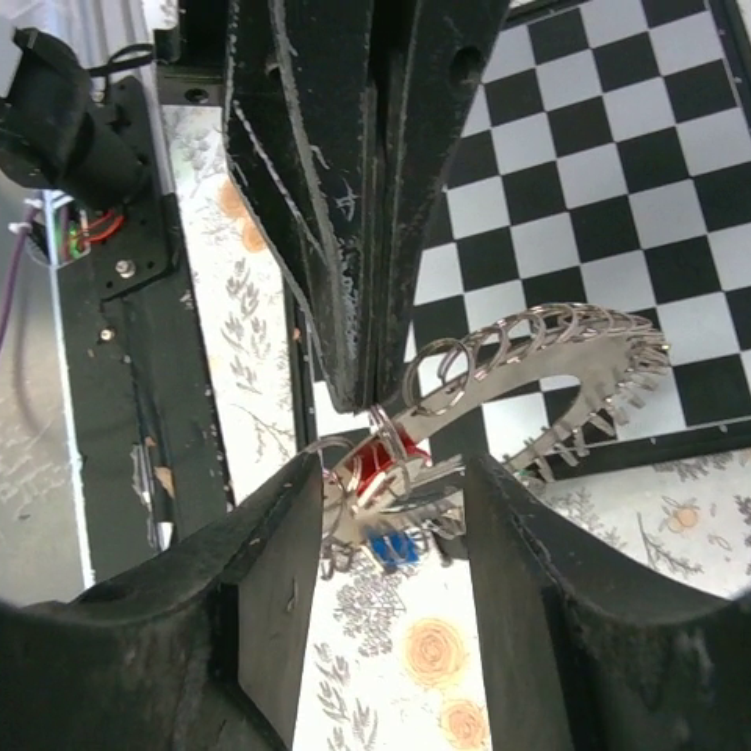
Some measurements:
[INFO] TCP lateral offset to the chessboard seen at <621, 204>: 13.4 cm to the right
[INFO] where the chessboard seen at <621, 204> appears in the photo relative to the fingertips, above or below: above
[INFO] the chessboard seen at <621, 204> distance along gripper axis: 25.6 cm
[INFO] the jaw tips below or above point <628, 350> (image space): below
